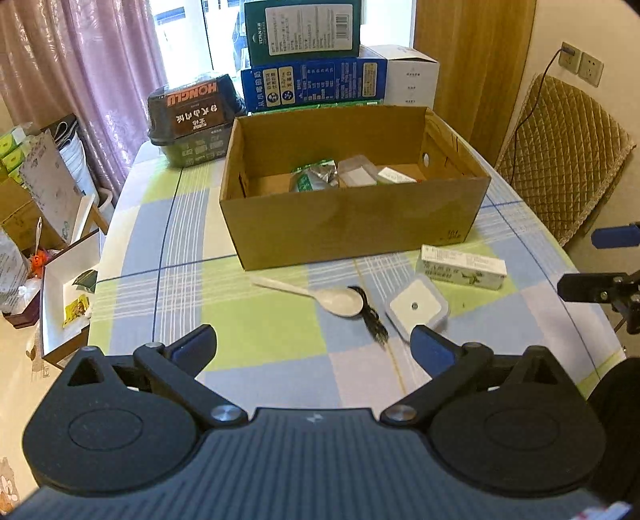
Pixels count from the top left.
Operator: Give the 3D distance separating the tablecloth at pixel column 180, row 288 and the cardboard box at pixel column 352, row 223. [centimeters]
Robot: approx. 25.3cm
Operator: Tell me how far into the scene the cardboard box at pixel column 352, row 223 sits, measured from the camera. [centimeters]
Robot: approx. 35.7cm
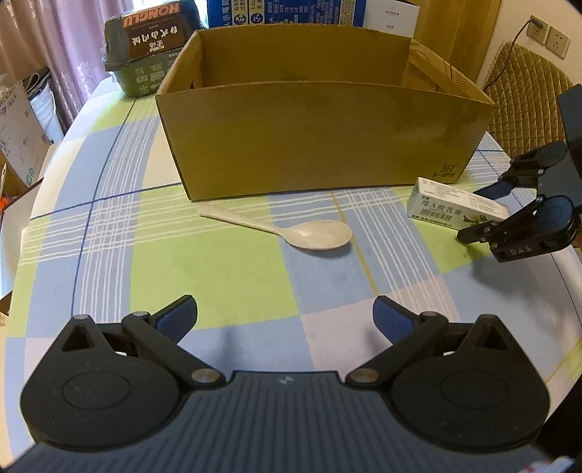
Operator: Give the 3D distance separating the checked cloth tablecloth at pixel column 218, row 273 and the smooth matt off-white plastic spoon at pixel column 291, row 229. [centimeters]
Robot: approx. 7.8cm
Operator: Tell me how far into the scene the matt brown cardboard box at pixel column 320, row 142 sits, measured from the camera. [centimeters]
Robot: approx. 23.2cm
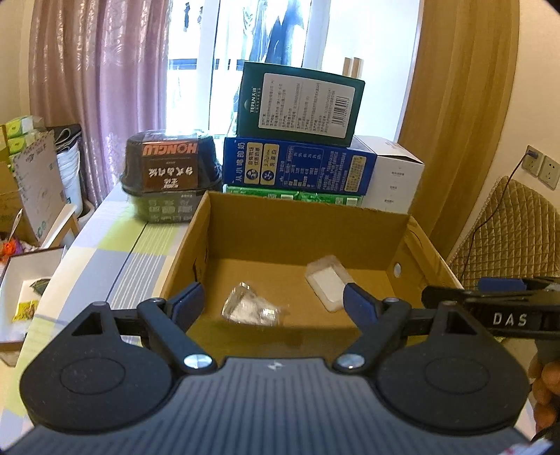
Operator: Give the 3D distance separating the dark food tub at pixel column 167, row 160 and the green carton at pixel column 297, row 104. [centimeters]
Robot: approx. 23.9cm
Operator: Tell me how far into the scene the dark food tub at pixel column 167, row 160 sits, measured from the camera. [centimeters]
Robot: approx. 41.9cm
